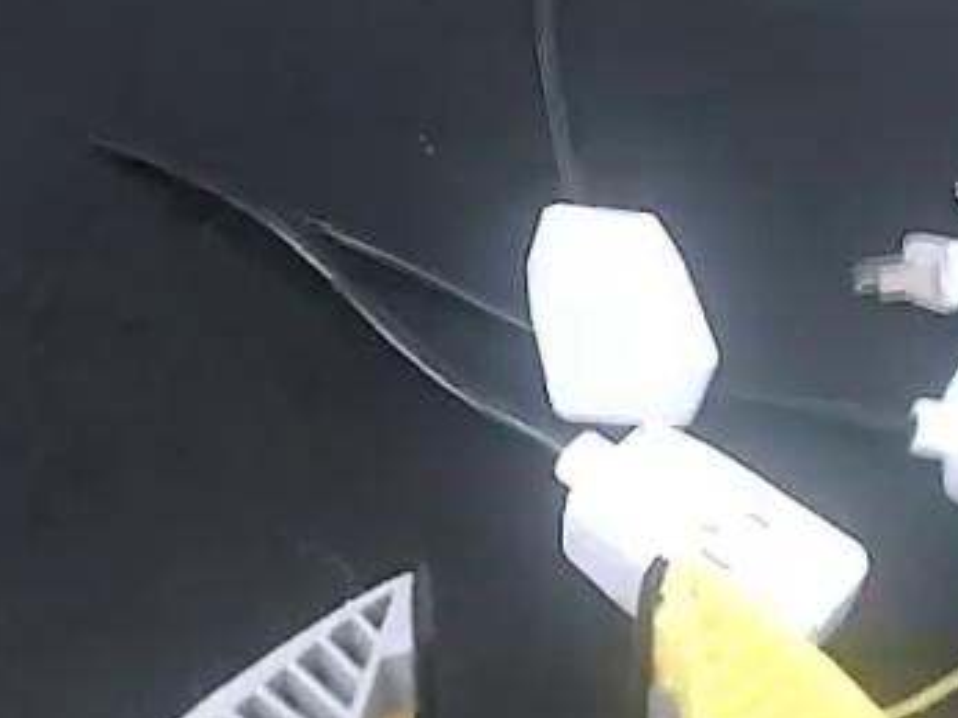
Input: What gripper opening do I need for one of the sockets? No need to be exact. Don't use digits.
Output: three centimetres
